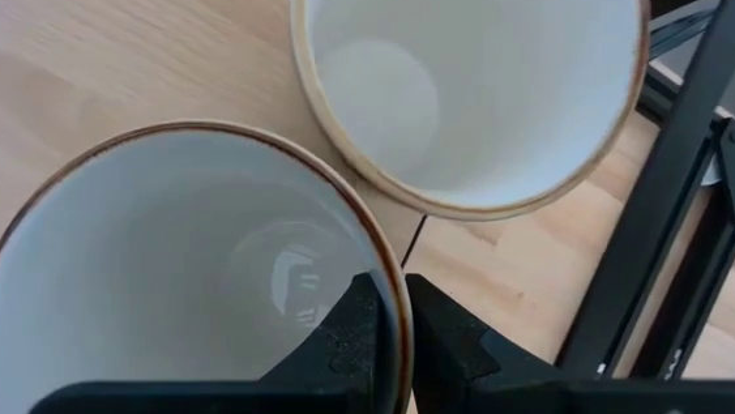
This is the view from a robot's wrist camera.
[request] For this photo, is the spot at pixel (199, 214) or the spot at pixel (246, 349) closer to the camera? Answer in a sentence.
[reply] Comparing the spot at pixel (199, 214) and the spot at pixel (246, 349), the smaller distance from the camera belongs to the spot at pixel (199, 214).
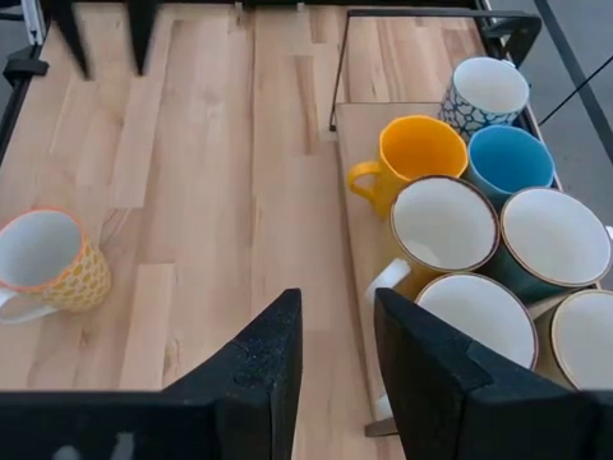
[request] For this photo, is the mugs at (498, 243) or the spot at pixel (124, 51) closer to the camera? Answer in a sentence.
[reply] Comparing the mugs at (498, 243) and the spot at pixel (124, 51), the smaller distance from the camera belongs to the mugs at (498, 243).
